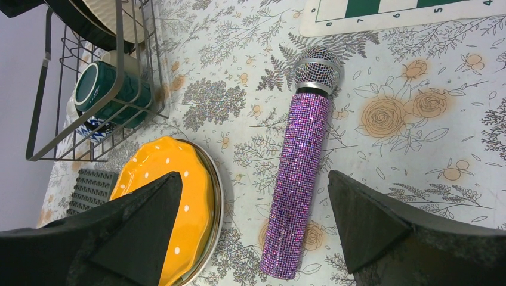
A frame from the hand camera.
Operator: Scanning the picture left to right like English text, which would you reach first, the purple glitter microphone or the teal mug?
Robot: The teal mug
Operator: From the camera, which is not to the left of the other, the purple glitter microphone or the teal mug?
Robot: The purple glitter microphone
